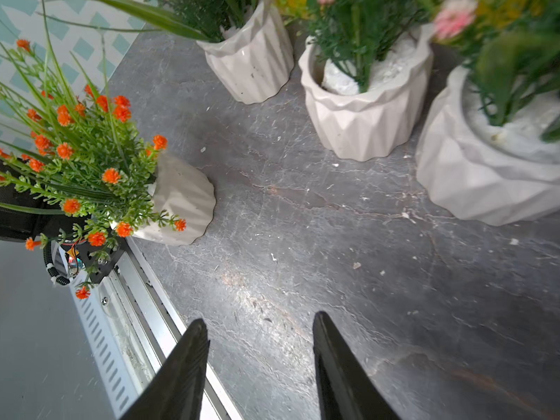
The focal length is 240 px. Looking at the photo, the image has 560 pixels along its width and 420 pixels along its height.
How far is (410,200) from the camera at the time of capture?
20.6cm

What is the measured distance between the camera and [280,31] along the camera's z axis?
237 mm

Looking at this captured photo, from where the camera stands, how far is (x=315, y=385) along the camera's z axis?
19.7 centimetres

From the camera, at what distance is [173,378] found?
0.210 feet

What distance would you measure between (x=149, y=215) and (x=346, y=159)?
0.585 ft

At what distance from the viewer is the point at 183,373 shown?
6.8 centimetres

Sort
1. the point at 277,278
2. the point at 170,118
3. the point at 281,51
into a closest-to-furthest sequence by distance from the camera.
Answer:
the point at 277,278, the point at 281,51, the point at 170,118

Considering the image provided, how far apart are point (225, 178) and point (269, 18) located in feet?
0.516

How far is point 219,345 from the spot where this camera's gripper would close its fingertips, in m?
0.163

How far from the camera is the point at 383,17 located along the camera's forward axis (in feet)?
0.429

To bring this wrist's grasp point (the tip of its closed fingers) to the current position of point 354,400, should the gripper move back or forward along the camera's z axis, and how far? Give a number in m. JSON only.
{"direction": "back", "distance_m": 0.034}

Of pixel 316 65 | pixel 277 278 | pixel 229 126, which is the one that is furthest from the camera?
pixel 229 126

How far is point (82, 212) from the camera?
0.484 ft

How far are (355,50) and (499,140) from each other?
92mm

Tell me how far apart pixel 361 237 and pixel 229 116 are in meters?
0.210

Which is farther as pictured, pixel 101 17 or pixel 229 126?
pixel 101 17

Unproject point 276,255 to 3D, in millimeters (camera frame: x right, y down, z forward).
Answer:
(-5, 41, 233)

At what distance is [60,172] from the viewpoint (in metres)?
0.148

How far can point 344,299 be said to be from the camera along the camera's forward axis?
0.670ft

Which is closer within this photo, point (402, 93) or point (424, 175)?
point (402, 93)

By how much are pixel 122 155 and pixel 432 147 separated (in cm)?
20.2

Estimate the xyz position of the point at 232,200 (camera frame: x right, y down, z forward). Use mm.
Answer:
(-56, -11, 267)

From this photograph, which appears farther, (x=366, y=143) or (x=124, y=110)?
(x=366, y=143)

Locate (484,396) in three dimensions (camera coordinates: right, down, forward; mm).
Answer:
(127, 109, 166)

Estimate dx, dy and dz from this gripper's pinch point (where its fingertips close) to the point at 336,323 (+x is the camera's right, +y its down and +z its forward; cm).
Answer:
(5.5, 3.9, 10.6)

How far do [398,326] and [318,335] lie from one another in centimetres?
12.8

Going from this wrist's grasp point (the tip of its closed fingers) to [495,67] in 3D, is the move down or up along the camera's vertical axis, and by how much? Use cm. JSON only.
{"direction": "up", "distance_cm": 10.1}
